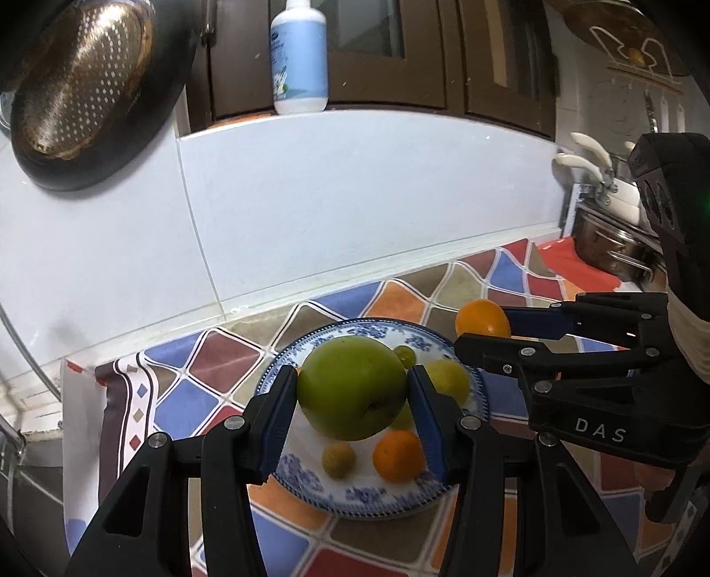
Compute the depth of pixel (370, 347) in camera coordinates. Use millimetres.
112 millimetres.

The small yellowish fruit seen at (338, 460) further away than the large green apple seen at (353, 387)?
Yes.

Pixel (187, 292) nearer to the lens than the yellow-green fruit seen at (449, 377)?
No.

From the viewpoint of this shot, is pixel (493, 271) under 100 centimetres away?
Yes.

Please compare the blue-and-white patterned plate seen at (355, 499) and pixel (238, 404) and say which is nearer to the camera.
The blue-and-white patterned plate seen at (355, 499).

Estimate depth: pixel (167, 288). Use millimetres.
252 millimetres.

